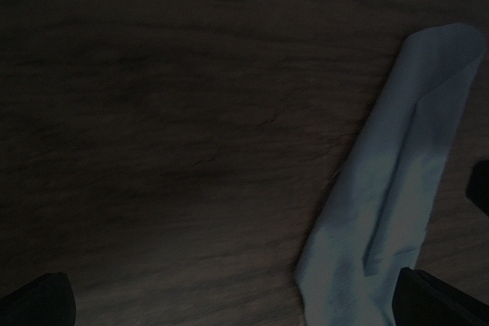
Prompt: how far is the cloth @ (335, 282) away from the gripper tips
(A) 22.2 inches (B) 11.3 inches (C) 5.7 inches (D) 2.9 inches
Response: D

